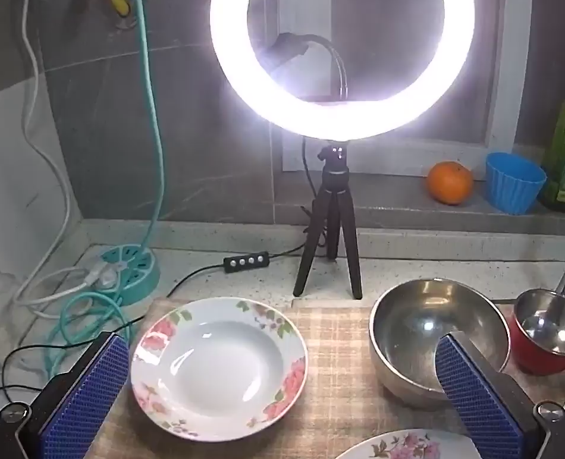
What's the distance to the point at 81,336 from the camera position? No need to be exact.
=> 41 cm.
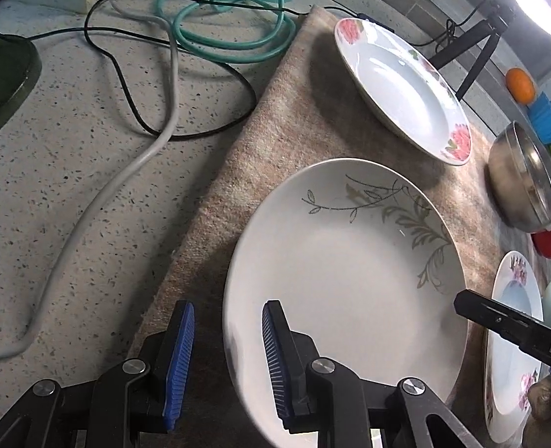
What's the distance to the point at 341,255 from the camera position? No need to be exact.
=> 19 cm.
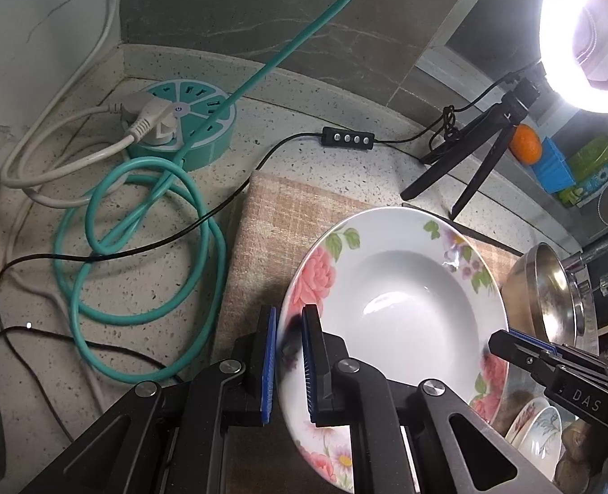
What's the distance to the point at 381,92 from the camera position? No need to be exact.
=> 29 cm.
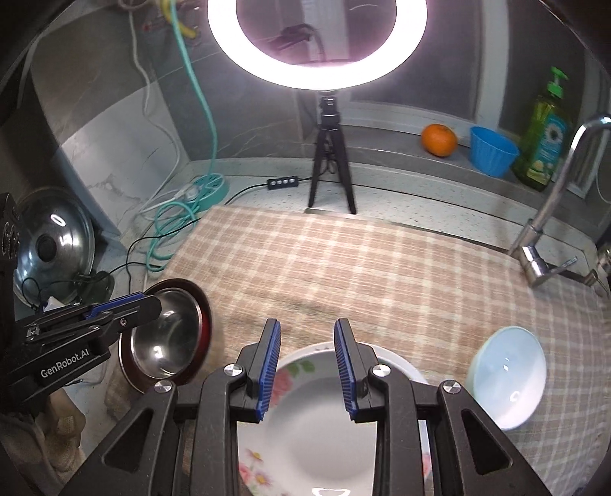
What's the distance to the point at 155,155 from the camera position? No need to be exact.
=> 46 cm.
